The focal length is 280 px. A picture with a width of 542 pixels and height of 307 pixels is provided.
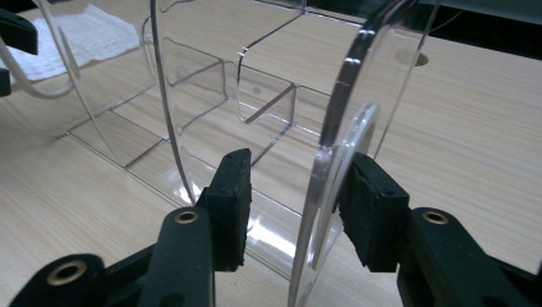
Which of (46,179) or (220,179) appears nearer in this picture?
(220,179)

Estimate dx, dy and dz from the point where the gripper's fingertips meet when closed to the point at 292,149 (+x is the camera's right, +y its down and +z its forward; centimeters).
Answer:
(0.9, -1.0, 12.3)

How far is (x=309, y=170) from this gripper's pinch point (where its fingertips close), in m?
0.109

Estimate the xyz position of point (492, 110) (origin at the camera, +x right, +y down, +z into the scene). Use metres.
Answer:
(0.224, -0.043, 0.278)

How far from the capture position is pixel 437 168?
0.222 metres

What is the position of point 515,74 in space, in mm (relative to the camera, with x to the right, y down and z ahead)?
(291, -93, 328)

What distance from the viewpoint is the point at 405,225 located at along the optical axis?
72mm

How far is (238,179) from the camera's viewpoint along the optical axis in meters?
0.079

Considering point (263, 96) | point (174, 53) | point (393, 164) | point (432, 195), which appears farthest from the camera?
point (174, 53)

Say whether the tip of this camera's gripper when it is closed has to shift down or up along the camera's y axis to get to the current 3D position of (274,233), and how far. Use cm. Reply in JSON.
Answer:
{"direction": "down", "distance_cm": 4.5}

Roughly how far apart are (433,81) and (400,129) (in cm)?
10.7

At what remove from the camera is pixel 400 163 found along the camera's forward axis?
225 millimetres

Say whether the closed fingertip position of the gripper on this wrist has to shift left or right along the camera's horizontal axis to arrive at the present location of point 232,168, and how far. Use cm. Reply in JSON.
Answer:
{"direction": "left", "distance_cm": 2.1}

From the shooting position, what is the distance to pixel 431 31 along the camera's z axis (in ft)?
5.978

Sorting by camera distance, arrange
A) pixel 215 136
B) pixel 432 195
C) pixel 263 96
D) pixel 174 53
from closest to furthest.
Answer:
pixel 432 195 → pixel 215 136 → pixel 263 96 → pixel 174 53

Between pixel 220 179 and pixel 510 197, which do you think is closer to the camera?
pixel 220 179

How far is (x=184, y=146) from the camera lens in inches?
9.27

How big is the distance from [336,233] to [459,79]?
0.262 meters

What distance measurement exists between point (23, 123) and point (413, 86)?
39.1 cm

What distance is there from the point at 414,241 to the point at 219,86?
0.267 m

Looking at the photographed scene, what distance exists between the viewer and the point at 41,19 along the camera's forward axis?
1.364 feet

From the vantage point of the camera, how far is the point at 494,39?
1.782 metres

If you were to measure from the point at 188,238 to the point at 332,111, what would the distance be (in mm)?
41

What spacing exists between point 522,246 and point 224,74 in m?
0.295

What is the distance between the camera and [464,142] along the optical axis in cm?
24.4

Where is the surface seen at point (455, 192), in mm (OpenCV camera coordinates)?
(138, 29, 206)

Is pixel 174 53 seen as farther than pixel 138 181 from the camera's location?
Yes
